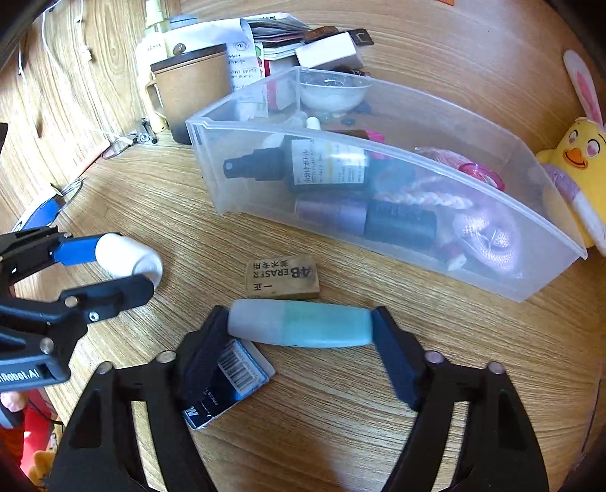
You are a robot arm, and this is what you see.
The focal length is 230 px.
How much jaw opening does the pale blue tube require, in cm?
2.2 cm
